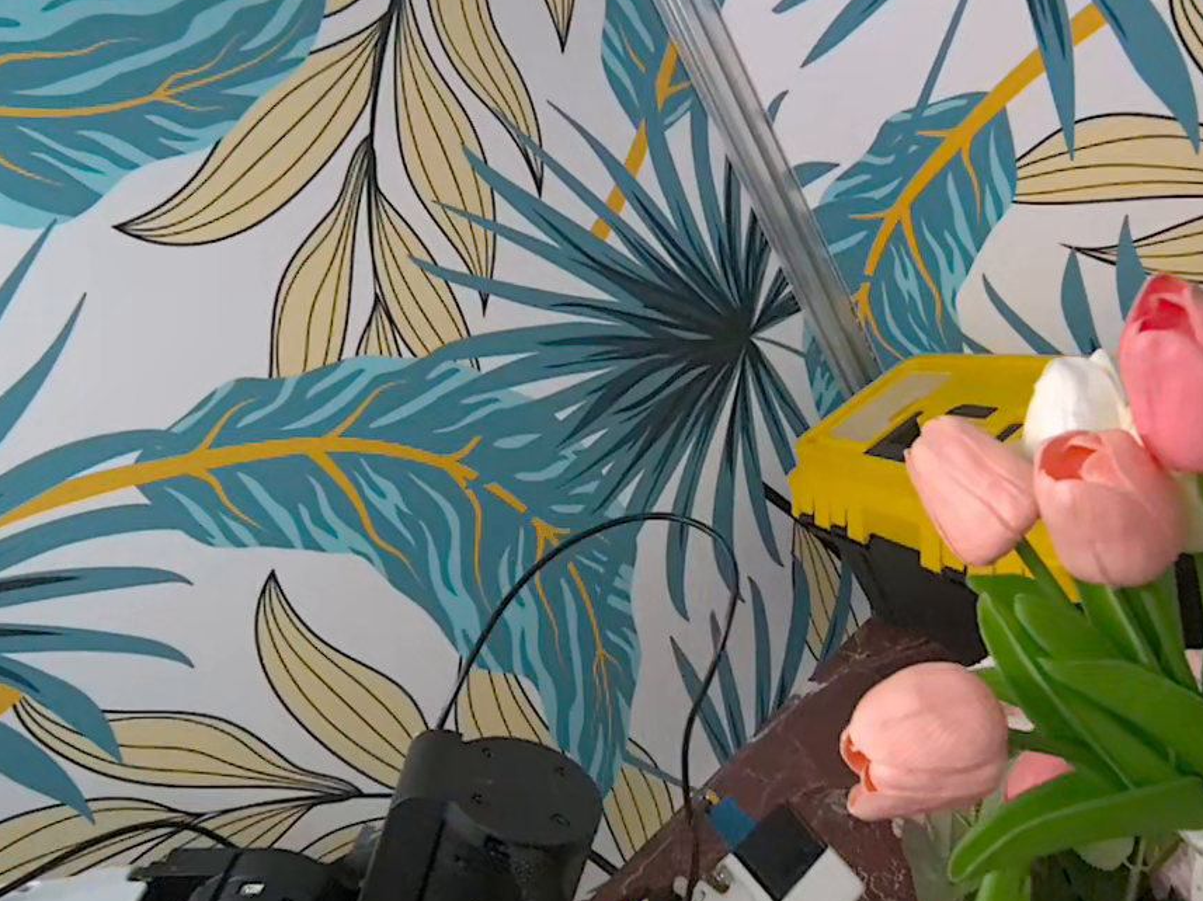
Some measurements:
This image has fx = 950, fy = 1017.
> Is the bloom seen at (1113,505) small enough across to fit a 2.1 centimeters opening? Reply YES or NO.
NO
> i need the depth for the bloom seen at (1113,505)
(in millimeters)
approximately 235 millimeters
